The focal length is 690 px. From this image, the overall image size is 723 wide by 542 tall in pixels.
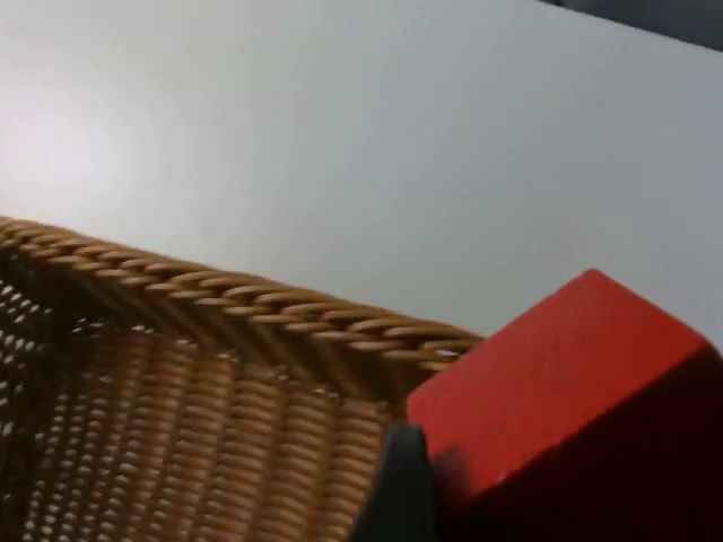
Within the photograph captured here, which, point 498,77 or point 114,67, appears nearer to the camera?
point 498,77

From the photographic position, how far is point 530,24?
1.357 feet

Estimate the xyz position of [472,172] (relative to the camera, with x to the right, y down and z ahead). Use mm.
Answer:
(66, -70, 404)

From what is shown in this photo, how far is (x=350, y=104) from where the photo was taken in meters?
0.435

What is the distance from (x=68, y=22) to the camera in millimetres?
510

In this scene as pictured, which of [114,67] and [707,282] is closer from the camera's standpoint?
[707,282]

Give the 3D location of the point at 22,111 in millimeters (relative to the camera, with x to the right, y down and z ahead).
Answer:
(-246, -131, 505)

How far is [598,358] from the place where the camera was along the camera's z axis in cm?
10.9

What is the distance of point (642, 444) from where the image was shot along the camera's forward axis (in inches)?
3.86

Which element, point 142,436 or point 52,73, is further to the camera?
point 52,73

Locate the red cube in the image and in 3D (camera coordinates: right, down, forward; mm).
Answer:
(565,395), at (31, 16, 106)

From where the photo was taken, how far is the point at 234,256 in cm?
43.4

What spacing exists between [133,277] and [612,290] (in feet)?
0.782

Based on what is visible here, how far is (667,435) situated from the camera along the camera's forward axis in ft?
0.320

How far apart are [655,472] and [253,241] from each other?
1.168ft

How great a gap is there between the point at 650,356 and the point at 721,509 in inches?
0.99

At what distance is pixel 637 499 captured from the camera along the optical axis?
0.330 feet
